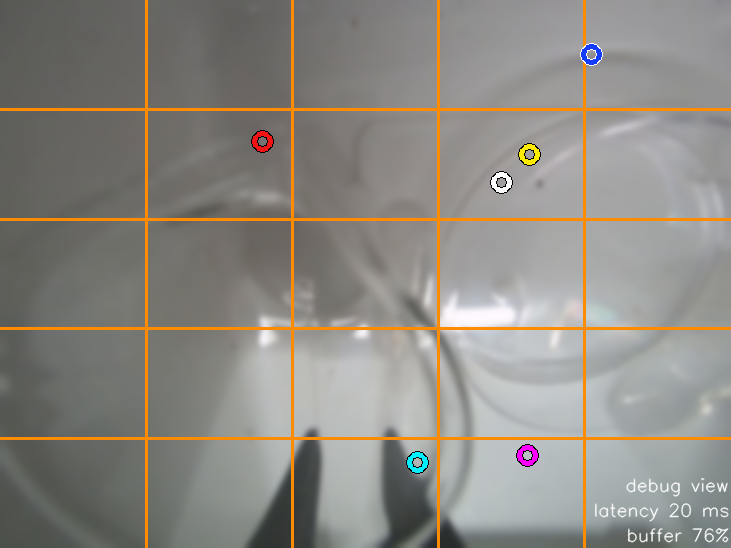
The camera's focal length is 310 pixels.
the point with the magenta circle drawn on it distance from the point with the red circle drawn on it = 15.8 cm.
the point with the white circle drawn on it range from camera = 9.5 cm.
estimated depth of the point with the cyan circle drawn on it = 13.9 cm.
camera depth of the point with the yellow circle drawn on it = 9.3 cm.
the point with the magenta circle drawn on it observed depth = 13.8 cm.
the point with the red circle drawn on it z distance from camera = 9.0 cm.
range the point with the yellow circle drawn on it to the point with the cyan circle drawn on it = 12.3 cm.
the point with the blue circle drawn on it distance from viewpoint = 8.4 cm.
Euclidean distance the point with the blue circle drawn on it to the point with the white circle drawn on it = 3.6 cm.
